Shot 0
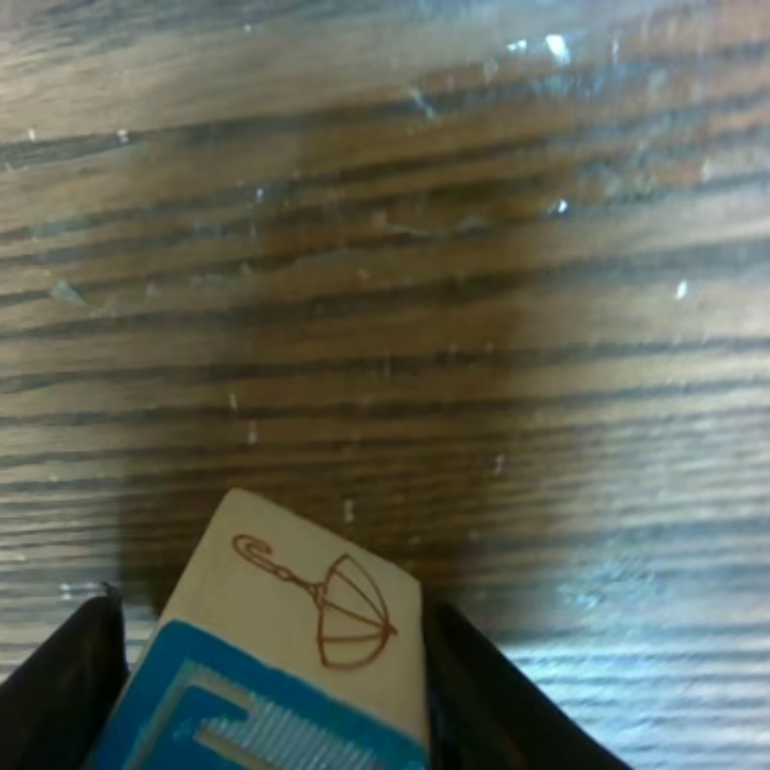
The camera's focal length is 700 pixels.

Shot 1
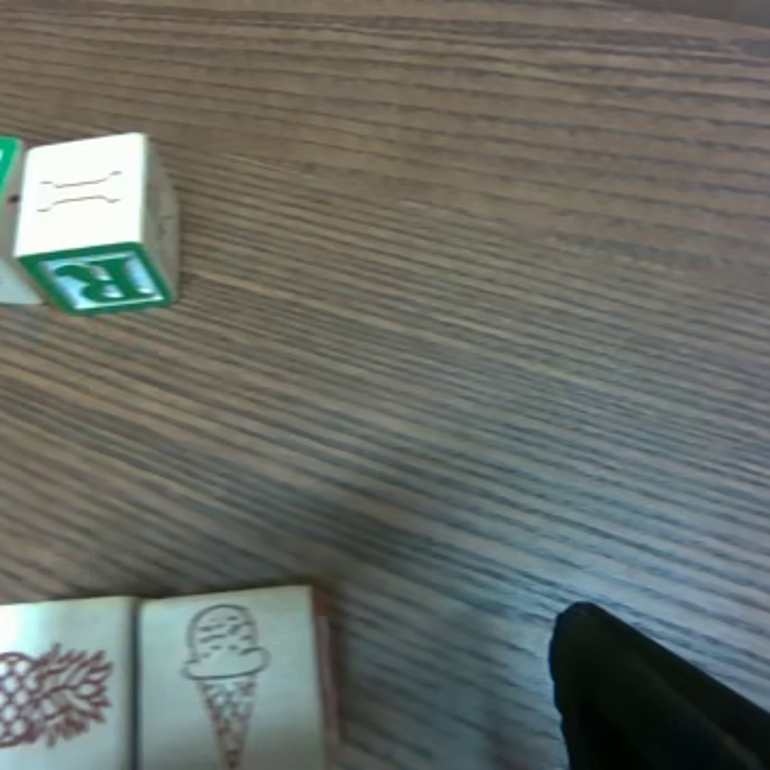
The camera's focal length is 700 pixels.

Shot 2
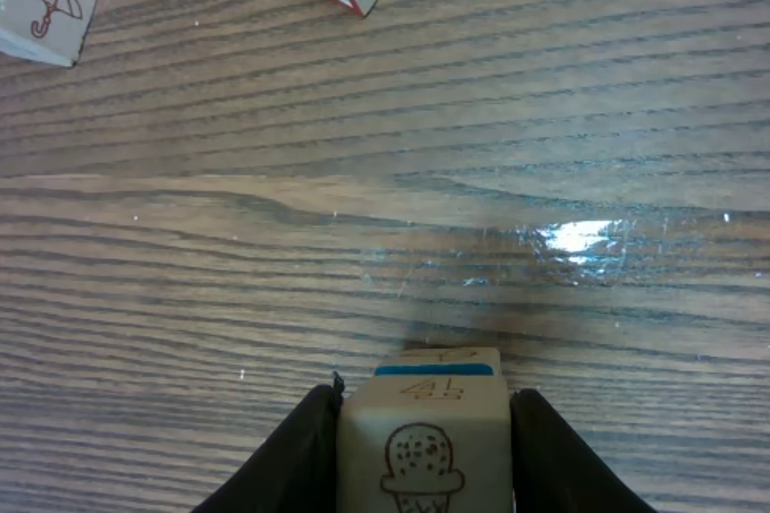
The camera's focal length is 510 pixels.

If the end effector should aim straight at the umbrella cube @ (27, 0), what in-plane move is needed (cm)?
13.3 centimetres left, 6.9 centimetres up

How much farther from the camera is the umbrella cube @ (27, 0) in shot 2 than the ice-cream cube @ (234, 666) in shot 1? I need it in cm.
4.8 centimetres

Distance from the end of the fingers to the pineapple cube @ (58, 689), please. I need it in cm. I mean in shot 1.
4.8 centimetres

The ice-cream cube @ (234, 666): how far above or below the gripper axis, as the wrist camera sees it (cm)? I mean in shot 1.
2.0 centimetres down

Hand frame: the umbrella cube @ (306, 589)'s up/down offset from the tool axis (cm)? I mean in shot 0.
1.3 centimetres up

